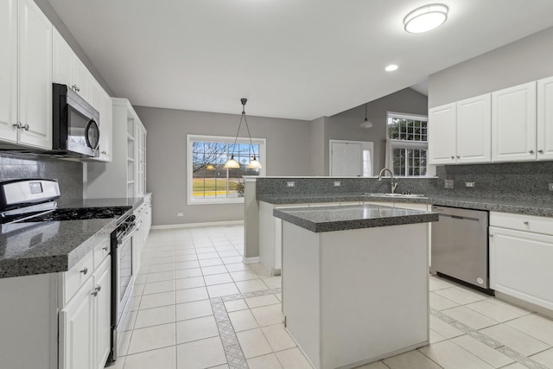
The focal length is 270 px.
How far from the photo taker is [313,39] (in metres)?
3.10

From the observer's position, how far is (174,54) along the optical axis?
345 cm

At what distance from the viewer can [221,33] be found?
297 cm

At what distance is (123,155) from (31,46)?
6.34ft

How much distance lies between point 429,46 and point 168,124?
5125 millimetres

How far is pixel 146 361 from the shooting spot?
1732 millimetres

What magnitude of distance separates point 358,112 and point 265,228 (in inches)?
192

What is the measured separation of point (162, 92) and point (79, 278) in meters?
4.47

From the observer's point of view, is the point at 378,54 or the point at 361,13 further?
the point at 378,54

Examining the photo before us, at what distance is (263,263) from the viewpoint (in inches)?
138

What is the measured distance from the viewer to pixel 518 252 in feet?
7.71

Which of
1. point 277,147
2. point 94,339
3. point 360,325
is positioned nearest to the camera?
point 94,339

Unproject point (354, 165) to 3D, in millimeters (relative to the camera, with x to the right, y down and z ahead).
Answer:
(2022, -491, 6980)

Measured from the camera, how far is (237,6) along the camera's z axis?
98.7 inches

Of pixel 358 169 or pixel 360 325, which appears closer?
pixel 360 325

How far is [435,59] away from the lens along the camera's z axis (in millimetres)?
3598

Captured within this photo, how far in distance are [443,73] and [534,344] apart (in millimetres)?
3483

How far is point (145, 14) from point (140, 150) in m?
2.47

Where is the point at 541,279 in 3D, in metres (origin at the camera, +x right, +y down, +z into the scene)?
(2.18, 0.78, 2.22)

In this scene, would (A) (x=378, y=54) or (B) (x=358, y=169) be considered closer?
(A) (x=378, y=54)

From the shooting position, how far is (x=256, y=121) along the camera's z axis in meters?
6.79

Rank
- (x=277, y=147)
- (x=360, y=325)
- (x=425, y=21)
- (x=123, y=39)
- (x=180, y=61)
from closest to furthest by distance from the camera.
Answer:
(x=360, y=325) < (x=425, y=21) < (x=123, y=39) < (x=180, y=61) < (x=277, y=147)

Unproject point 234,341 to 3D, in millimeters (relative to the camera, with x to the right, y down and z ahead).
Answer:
(-301, 1130, 1939)
